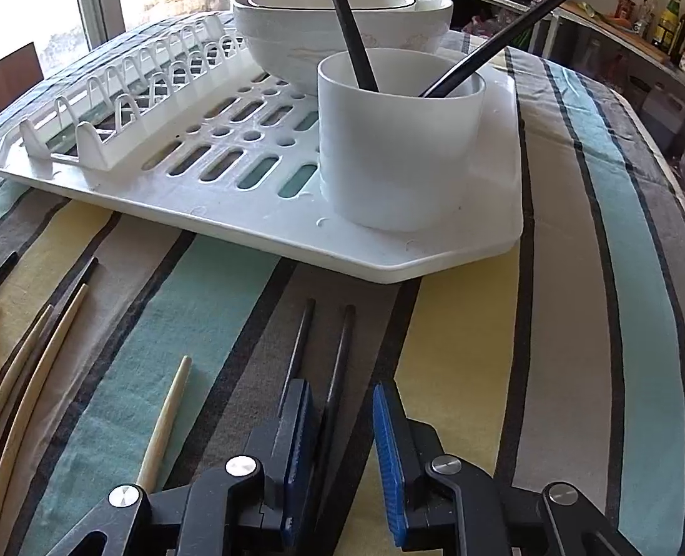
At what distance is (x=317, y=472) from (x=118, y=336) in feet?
0.315

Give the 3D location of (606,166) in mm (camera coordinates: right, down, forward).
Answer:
(207, -90, 241)

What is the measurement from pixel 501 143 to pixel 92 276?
9.36 inches

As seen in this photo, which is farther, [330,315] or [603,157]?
[603,157]

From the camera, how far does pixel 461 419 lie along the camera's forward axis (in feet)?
0.410

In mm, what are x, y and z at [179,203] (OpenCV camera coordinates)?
(-78, -37, 172)

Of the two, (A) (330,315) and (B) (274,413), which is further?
(A) (330,315)

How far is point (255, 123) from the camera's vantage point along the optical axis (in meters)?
0.227

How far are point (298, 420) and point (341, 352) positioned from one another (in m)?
0.046

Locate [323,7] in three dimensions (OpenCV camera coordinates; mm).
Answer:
(-14, -218, 253)

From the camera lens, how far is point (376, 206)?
15.3 centimetres

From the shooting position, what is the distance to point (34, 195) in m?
0.195

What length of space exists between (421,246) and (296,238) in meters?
0.050

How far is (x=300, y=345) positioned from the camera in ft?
0.459

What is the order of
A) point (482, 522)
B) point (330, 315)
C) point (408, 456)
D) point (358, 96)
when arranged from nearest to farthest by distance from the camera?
point (482, 522)
point (408, 456)
point (358, 96)
point (330, 315)

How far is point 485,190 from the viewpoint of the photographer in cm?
17.7

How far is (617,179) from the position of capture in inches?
9.07

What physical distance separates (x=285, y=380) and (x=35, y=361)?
11.5cm

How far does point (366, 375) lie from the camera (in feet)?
0.441

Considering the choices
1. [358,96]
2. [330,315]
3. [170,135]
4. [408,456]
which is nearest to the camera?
[408,456]

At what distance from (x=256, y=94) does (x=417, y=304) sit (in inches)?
7.98

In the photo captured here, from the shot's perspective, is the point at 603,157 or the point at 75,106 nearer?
the point at 75,106

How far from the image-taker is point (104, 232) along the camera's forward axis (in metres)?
0.173
